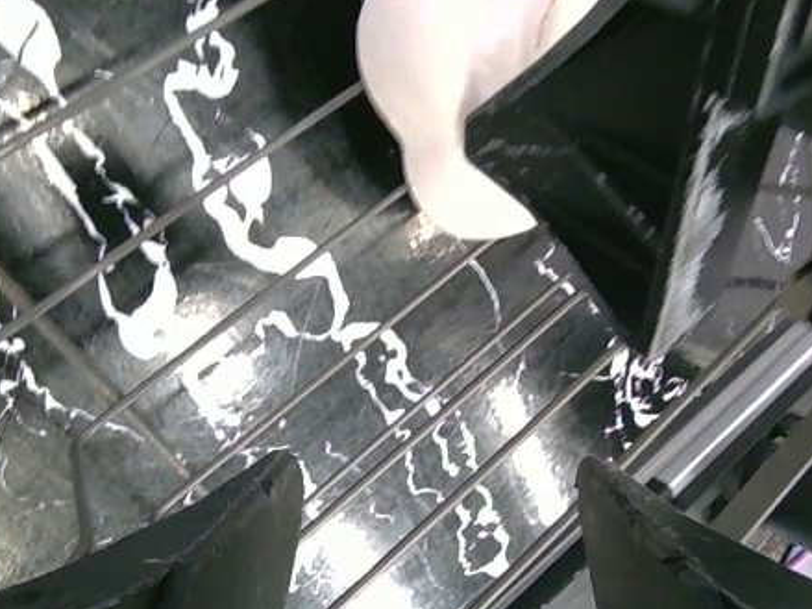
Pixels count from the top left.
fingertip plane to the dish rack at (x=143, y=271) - 2.5 inches.
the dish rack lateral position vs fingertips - 3.2 inches left.
